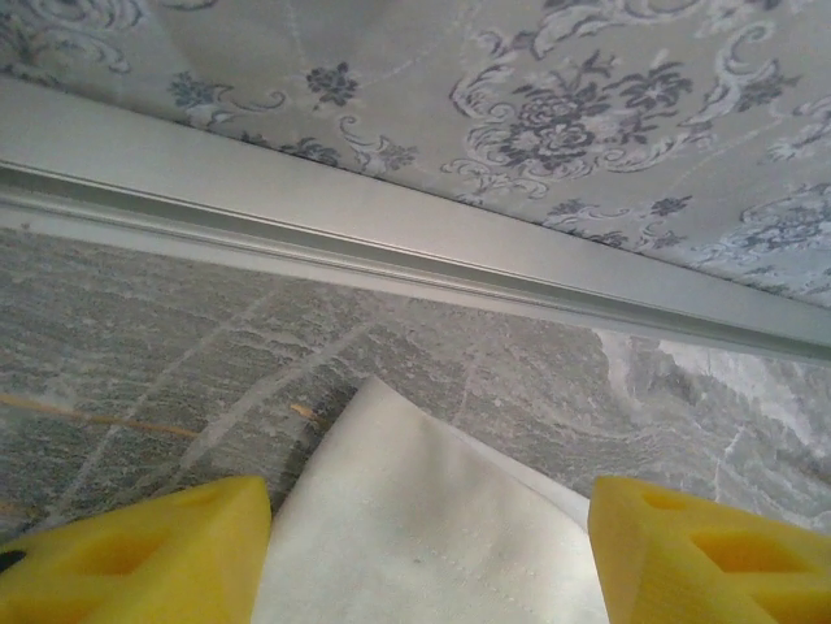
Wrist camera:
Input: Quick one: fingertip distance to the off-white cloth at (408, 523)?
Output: about 20 mm
